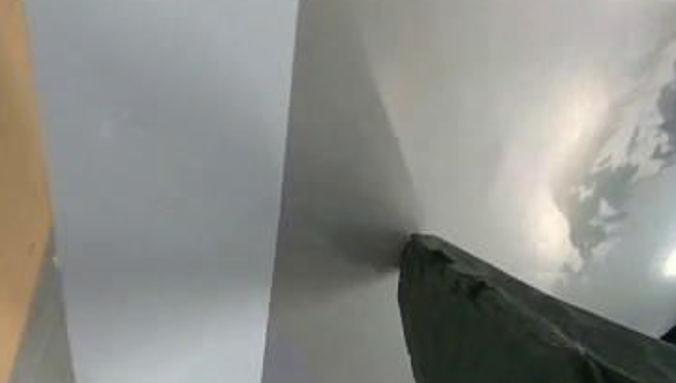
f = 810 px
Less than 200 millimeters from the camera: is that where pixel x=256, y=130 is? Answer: yes
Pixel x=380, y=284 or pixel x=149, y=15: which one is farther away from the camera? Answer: Pixel x=380, y=284 is farther.
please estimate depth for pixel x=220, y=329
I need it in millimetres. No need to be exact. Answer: It's roughly 139 millimeters from the lens.
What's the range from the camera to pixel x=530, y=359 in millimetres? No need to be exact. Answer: Approximately 102 millimeters.
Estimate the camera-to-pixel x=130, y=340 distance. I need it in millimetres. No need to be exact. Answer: Estimated at 133 millimeters.
